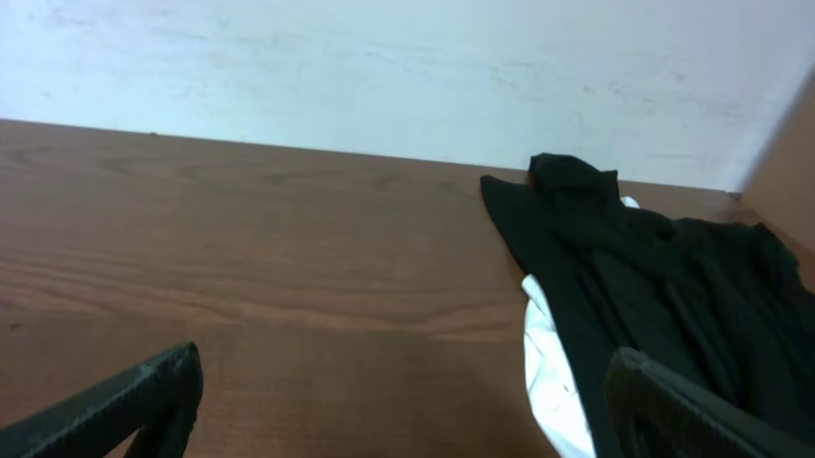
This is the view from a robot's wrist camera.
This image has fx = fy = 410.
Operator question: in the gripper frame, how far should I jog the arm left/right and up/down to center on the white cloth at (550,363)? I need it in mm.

You'd move 109 mm to the right and 150 mm down.

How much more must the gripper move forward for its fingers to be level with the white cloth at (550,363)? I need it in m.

0.167 m.

